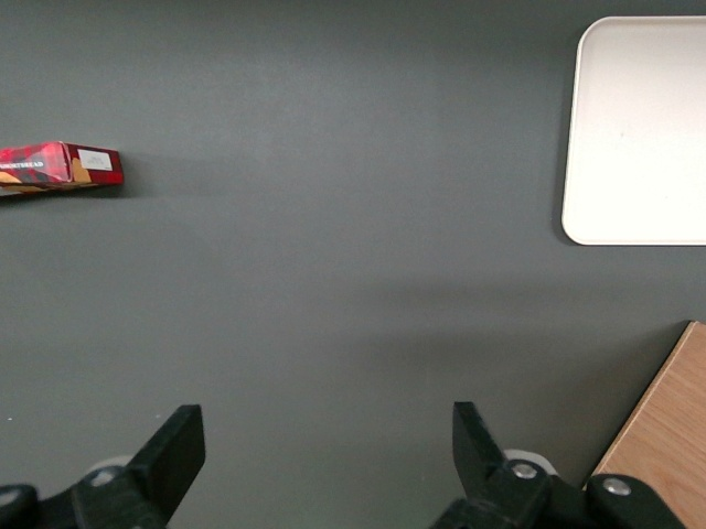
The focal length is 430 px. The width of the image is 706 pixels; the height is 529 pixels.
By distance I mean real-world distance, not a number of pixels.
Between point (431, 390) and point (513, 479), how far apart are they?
1.655ft

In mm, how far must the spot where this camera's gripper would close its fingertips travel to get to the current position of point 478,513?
89

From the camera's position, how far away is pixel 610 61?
505 mm

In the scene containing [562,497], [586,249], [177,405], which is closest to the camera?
[562,497]

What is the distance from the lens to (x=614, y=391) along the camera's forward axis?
1.923 ft

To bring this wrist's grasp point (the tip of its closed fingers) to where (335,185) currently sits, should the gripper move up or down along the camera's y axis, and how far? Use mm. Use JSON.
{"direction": "up", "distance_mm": 158}

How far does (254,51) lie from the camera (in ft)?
1.66

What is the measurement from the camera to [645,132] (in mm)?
520

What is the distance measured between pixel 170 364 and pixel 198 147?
29.2 cm

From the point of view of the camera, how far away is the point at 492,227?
544mm

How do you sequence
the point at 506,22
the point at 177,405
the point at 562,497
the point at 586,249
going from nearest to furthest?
the point at 562,497
the point at 506,22
the point at 586,249
the point at 177,405

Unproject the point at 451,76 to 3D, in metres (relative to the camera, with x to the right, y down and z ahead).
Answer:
(0.115, -0.232, 0.510)

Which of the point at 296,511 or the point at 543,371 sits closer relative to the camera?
the point at 543,371

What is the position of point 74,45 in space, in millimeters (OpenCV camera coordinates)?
(-334, -267, 505)

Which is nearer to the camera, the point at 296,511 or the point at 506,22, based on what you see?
the point at 506,22

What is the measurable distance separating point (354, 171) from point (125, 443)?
499 millimetres

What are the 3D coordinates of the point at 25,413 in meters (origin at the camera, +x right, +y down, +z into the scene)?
(-0.463, 0.202, 0.598)

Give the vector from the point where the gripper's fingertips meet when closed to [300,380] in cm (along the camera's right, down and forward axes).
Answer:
(-6.4, 9.9, 42.0)

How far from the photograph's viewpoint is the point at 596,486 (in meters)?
0.10

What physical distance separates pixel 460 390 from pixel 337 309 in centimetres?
20.5

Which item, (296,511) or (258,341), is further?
(296,511)

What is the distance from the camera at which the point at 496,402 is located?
1.935ft

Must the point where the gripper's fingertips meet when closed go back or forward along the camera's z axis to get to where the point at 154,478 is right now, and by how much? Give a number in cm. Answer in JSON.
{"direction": "back", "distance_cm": 4.9}

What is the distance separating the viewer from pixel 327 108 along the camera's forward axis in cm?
51.7

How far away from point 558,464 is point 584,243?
0.32 meters

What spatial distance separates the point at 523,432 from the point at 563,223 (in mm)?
295

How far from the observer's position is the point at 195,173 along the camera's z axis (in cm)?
53.3
